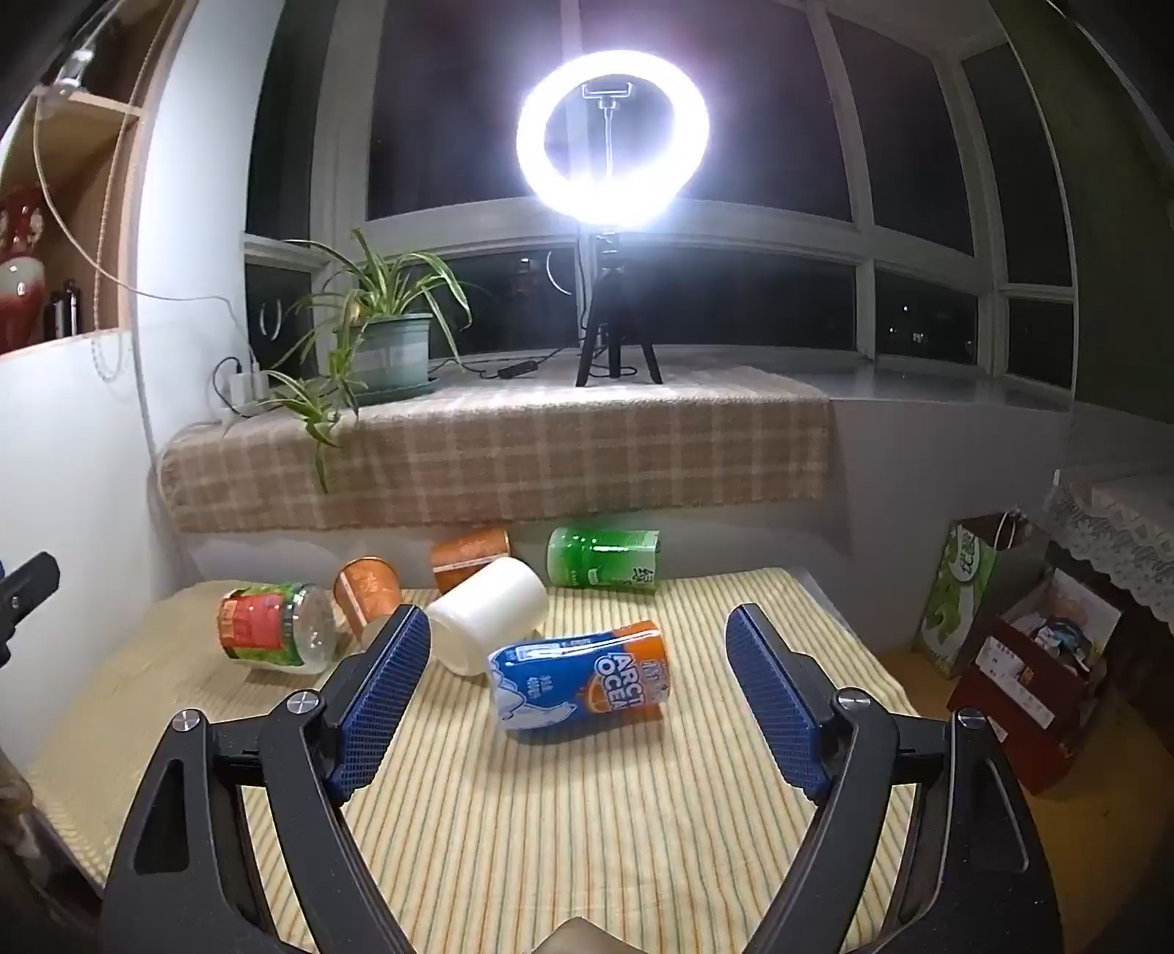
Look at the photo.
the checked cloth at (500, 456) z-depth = 463 millimeters
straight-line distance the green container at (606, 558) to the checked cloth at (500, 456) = 151 millimeters
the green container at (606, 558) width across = 61 millimeters
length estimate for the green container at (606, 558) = 111 millimeters
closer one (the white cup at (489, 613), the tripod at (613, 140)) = the white cup
